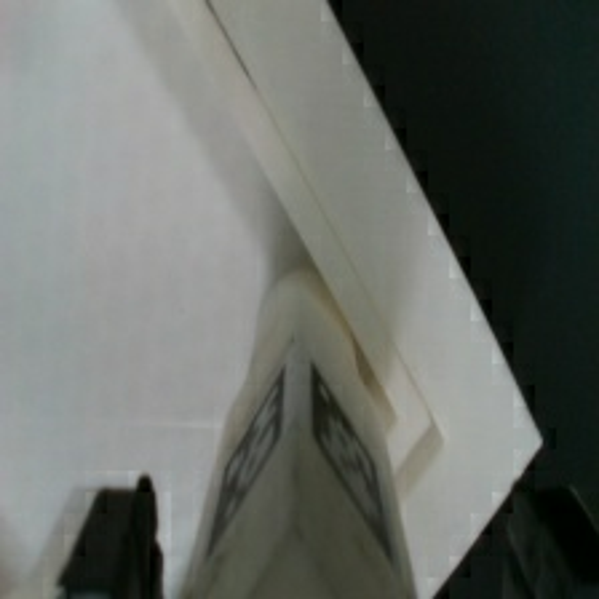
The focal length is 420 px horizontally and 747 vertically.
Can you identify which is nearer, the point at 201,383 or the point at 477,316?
the point at 477,316

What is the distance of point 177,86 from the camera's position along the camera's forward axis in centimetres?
12.8

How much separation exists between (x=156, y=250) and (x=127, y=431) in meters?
0.038

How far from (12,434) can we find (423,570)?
139mm

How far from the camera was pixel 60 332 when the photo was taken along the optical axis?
0.140 m

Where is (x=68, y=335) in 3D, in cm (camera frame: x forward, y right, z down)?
(14.0, -7.8, 0.8)

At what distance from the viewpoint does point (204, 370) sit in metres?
0.142

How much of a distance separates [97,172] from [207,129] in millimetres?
35

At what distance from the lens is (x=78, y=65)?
12.7 centimetres

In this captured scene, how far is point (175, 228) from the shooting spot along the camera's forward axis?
0.442 feet

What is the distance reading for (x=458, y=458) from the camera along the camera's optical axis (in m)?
0.120

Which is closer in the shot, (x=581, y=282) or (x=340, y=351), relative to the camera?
(x=340, y=351)

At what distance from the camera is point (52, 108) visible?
0.424ft

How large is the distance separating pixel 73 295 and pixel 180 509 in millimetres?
54

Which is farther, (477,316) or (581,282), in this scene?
(581,282)

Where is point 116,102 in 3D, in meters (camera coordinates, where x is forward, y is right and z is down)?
(0.129, -0.057, -0.033)

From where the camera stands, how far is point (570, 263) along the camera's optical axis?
137 millimetres

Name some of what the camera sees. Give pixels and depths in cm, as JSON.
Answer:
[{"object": "leg", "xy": [316, 455], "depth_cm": 7.2}]
